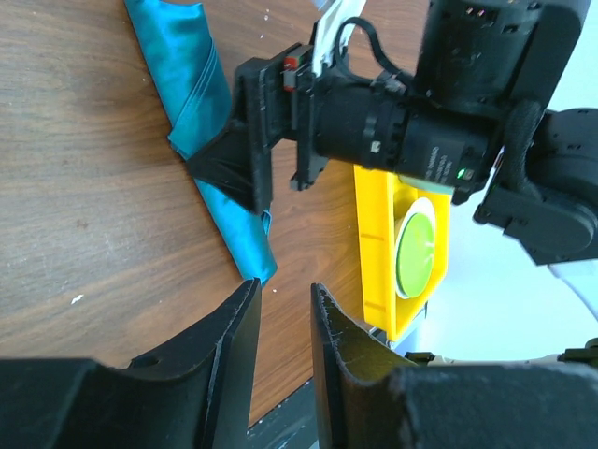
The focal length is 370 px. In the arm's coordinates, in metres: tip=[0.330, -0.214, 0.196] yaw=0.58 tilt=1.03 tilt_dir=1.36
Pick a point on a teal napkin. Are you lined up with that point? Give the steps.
Teal napkin: pixel (179, 51)
Where the gripper would land if lowered straight down: (99, 228)
Error right in the picture ≈ 0.055 m
Error up in the picture ≈ 0.126 m
Picture right, in the arm's axes = (cos(yaw), sin(yaw)) = (cos(0.58), sin(0.58)) = (0.836, 0.548)
Picture up, in the arm's axes = (-sin(yaw), cos(yaw)) = (-0.548, 0.836)
Move = error right * picture right + error up * picture up = 0.055 * (0.836, 0.548) + 0.126 * (-0.548, 0.836) = (-0.023, 0.135) m
New position = tip + move = (0.330, -0.214) + (-0.023, 0.135) = (0.307, -0.079) m
Length of the move = sqrt((-0.023)^2 + 0.135^2) = 0.137 m
Lined up (within 0.02 m)? 0.137 >= 0.02, so no
